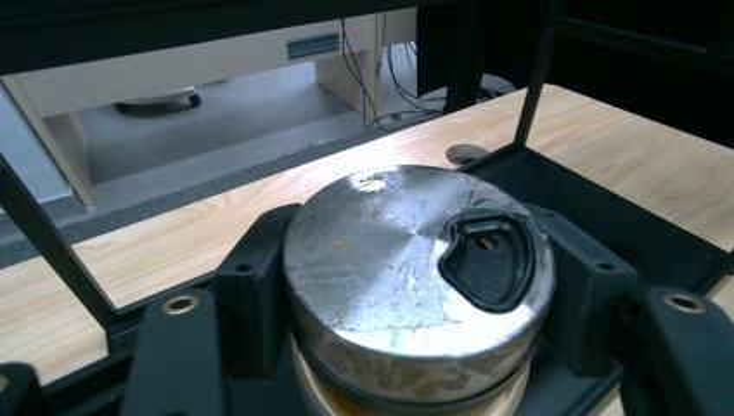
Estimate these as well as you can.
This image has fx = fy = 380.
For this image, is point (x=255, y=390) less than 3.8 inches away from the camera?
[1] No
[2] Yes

[1]

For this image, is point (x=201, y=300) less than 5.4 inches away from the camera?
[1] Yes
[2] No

[1]

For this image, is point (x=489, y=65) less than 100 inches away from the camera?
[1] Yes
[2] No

[1]

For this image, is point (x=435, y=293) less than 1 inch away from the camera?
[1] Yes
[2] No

[2]

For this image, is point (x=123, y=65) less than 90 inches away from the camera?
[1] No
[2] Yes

[2]

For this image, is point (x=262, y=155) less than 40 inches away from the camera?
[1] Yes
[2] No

[2]

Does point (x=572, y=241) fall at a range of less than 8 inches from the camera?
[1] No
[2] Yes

[2]

